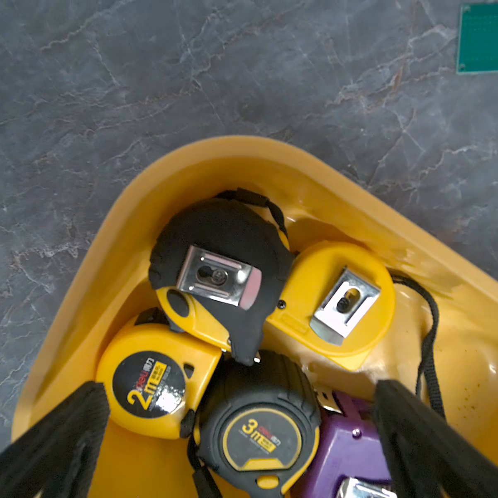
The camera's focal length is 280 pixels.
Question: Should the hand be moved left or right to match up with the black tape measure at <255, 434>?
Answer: Right

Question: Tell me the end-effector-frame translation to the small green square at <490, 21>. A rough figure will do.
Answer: Right: 13 cm; up: 12 cm; forward: 11 cm

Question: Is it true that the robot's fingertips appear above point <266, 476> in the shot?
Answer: Yes

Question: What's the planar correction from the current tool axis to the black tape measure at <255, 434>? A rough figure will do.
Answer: Right: 1 cm; down: 5 cm

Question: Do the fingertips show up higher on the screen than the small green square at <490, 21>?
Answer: No

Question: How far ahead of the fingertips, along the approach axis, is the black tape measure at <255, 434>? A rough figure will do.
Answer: 2 cm

